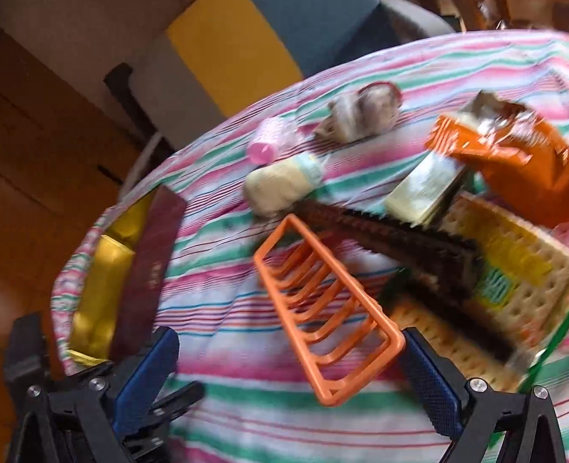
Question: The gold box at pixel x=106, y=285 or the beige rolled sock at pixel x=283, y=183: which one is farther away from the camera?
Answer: the gold box

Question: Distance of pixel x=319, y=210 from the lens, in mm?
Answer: 186 millimeters

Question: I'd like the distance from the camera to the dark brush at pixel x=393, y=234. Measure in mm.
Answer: 124 millimeters

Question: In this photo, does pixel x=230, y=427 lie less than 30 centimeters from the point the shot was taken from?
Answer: yep

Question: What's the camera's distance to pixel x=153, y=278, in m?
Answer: 0.290 meters

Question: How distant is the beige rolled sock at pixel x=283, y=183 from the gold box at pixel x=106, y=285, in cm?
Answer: 46.8 centimeters

